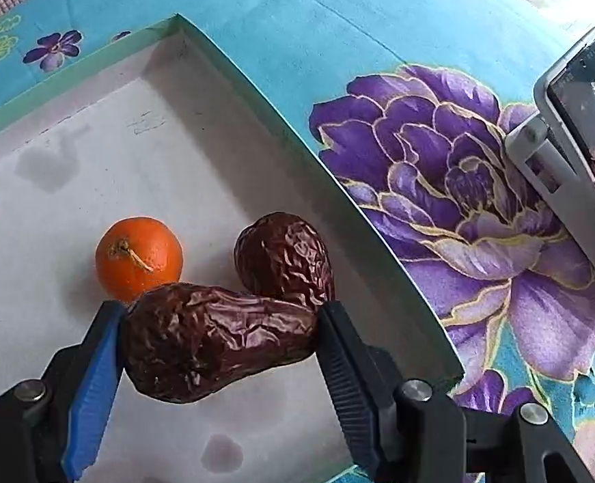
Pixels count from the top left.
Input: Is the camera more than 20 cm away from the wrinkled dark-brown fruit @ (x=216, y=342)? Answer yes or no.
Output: no
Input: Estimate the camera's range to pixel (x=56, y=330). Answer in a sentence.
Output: It's about 16.6 cm away.
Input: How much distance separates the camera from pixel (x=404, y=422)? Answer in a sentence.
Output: I'd estimate 7.8 cm.
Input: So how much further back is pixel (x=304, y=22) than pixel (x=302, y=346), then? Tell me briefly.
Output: Close to 12.5 cm.
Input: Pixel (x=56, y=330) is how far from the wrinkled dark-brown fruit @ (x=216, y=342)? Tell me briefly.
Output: Straight line: 11.1 cm.
